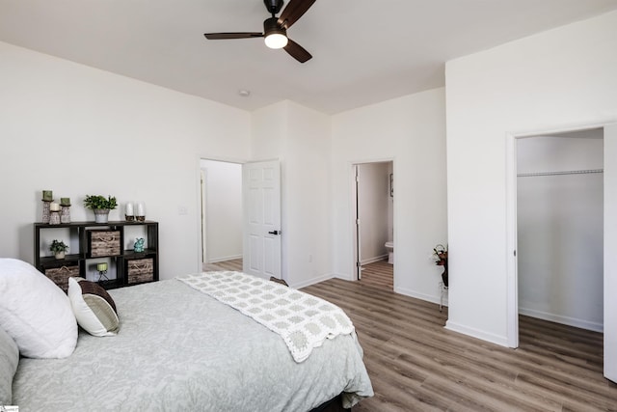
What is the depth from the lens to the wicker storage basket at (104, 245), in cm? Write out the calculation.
Edges: (88, 243), (121, 243)
Actual size across the view ≈ 35.2 cm
Size in the image = 121 - 88 = 33 px
Focal length ≈ 290 px
Distance from the camera = focal length × actual size / size in the image = 290 × 35.2 / 33 = 309.3 cm
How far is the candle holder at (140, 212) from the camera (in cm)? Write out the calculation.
Edges: (140, 202), (140, 221)
Actual size across the view ≈ 23.1 cm
Size in the image = 221 - 202 = 19 px
Distance from the camera = focal length × actual size / size in the image = 290 × 23.1 / 19 = 352.6 cm
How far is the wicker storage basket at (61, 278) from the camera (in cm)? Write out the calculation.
Edges: (44, 273), (79, 273)
Actual size across the view ≈ 34.1 cm
Size in the image = 79 - 44 = 35 px
Distance from the camera = focal length × actual size / size in the image = 290 × 34.1 / 35 = 282.5 cm
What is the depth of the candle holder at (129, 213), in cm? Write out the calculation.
Edges: (128, 202), (129, 221)
Actual size across the view ≈ 23.0 cm
Size in the image = √((129 - 128)² + (221 - 202)²) = 19 px
Distance from the camera = focal length × actual size / size in the image = 290 × 23.0 / 19 = 351.1 cm
